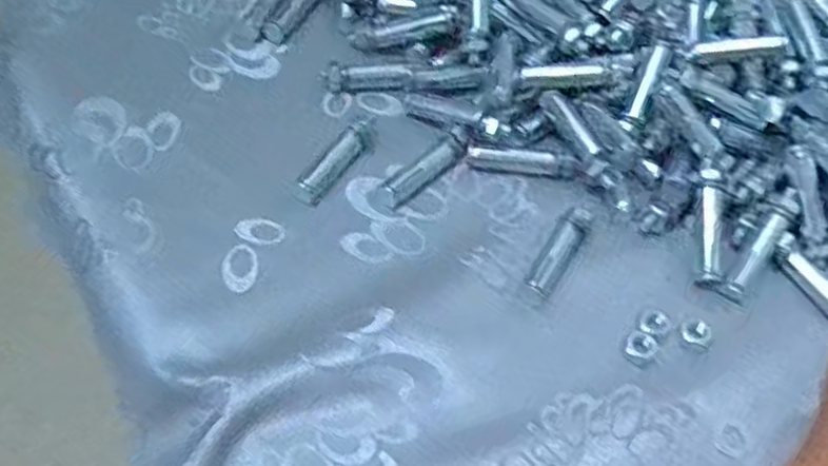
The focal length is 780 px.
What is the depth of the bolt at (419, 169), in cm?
36.6
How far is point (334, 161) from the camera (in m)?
0.36
